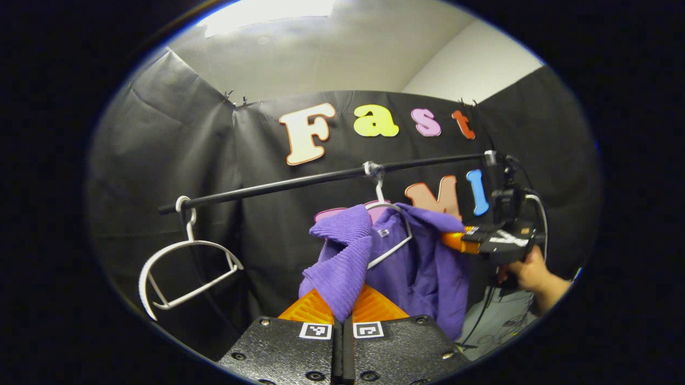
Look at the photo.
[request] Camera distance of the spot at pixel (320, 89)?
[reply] About 169.1 cm from the camera.
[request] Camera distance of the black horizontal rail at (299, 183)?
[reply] About 27.3 cm from the camera.
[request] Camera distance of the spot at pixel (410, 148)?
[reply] About 79.5 cm from the camera.
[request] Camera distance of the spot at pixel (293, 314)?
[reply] About 7.5 cm from the camera.
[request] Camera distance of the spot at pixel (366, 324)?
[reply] About 6.3 cm from the camera.
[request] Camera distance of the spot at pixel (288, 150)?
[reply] About 72.6 cm from the camera.
